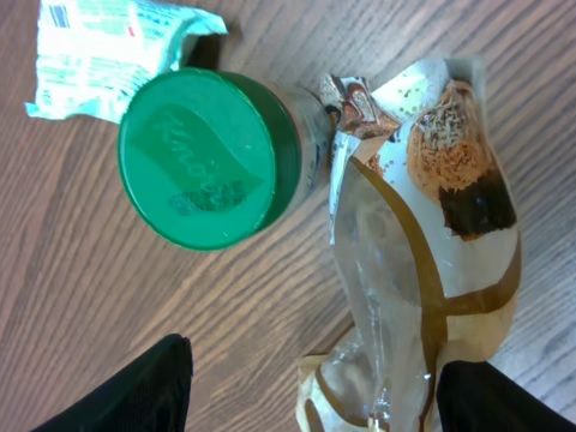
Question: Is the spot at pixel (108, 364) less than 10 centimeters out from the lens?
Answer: no

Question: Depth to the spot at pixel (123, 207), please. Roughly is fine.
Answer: 27 centimeters

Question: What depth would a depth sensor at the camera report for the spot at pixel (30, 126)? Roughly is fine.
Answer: 28 centimeters

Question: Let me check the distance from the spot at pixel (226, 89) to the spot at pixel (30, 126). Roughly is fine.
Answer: 22 centimeters

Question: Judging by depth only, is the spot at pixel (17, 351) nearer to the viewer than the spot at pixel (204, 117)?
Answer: no

